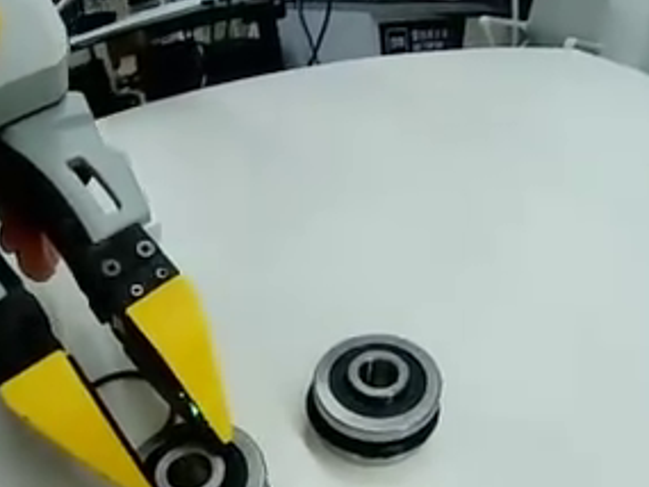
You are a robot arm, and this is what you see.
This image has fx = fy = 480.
The wheel located at (196, 481) to the spot at (486, 42), how far?
239.9cm.
What distance is there between the spot at (242, 481) and the spot at (51, 126)?
12.5cm.
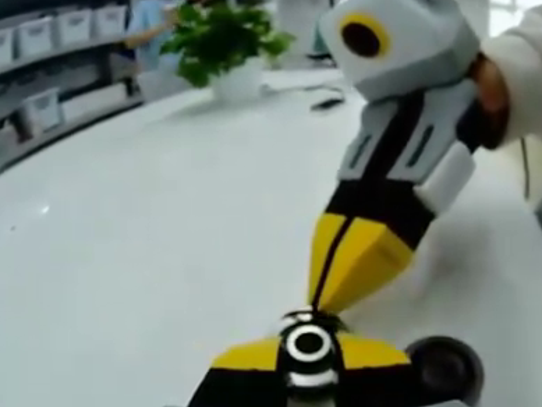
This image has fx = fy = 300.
The spot at (468, 166) to the held wheel located at (308, 349), how far?
11.0cm.
What distance is there between the spot at (255, 2) and the spot at (188, 144)?
407.1cm.
